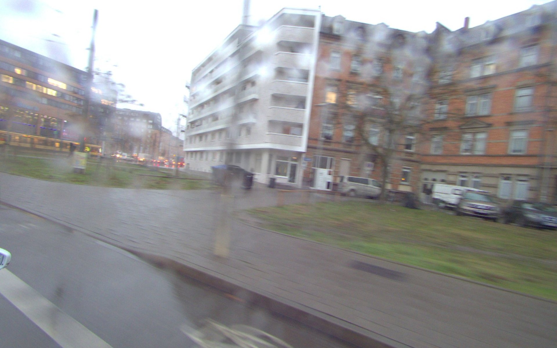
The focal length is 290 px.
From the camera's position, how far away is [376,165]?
31392 millimetres

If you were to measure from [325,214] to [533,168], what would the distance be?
2337cm

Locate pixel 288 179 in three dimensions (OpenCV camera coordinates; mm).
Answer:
(999, -205, 32364)

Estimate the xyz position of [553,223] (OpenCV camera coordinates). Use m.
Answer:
(12.17, 1.80, 12.71)

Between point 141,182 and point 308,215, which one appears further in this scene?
point 141,182

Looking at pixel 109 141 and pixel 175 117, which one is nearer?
pixel 109 141

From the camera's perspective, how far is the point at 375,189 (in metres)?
27.7

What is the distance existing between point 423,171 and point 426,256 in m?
29.2

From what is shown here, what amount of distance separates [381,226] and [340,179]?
2171cm

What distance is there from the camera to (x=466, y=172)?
28.3 metres

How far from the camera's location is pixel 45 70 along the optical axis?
551 inches

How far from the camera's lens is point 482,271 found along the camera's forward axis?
18.3 feet

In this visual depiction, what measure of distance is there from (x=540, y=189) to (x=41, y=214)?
31.6 meters

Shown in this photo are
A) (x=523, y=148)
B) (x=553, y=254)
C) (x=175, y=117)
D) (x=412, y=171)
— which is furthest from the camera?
(x=412, y=171)

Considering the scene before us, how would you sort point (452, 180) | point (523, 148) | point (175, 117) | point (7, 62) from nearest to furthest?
point (7, 62)
point (175, 117)
point (523, 148)
point (452, 180)

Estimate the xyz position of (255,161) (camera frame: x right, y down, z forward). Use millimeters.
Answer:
(-2925, -2327, 34608)

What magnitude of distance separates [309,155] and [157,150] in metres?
16.3

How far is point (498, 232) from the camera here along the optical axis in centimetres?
1142

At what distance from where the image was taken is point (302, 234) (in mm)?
7090

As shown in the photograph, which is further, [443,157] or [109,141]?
[443,157]

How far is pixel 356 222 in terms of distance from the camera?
9954 millimetres

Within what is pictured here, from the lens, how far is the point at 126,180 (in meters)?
15.8

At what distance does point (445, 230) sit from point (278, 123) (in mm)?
23814
